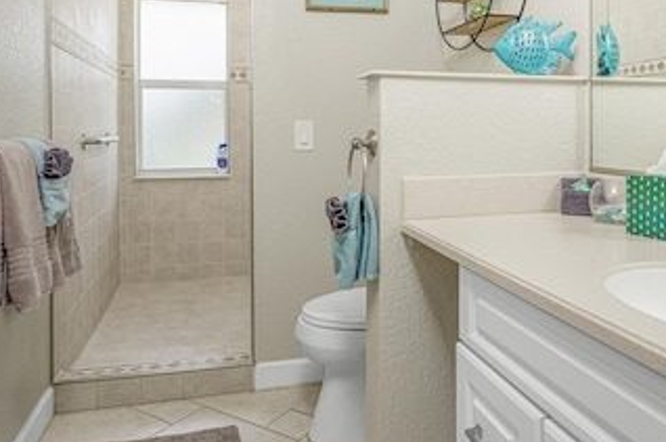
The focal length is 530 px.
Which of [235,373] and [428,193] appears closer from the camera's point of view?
[428,193]

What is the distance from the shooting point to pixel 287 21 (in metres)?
2.14

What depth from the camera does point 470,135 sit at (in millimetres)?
1367

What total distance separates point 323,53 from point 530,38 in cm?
95

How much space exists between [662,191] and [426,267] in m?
0.58

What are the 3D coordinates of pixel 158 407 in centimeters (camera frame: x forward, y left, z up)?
(229, 68, -71)

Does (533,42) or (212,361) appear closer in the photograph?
(533,42)

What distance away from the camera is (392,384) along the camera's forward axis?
4.80ft

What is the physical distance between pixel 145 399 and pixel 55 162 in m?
1.19

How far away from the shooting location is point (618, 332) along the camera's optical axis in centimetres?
62

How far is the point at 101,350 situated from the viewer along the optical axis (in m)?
2.58

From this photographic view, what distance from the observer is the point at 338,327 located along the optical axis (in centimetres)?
187

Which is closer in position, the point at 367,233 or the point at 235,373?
the point at 367,233

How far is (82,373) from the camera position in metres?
2.31

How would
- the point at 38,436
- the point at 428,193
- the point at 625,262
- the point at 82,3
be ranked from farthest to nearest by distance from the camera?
the point at 82,3, the point at 38,436, the point at 428,193, the point at 625,262

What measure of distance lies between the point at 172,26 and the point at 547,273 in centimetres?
342

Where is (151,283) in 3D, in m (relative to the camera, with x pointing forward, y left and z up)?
(3.73, 1.20, -0.38)

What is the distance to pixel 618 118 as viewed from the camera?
1.39 meters

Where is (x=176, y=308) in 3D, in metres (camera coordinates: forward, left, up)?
(3.21, 0.88, -0.47)

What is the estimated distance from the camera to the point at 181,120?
373 cm

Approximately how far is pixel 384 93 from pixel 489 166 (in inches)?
14.0

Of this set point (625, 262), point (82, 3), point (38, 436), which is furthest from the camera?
point (82, 3)

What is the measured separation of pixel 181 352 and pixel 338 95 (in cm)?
135
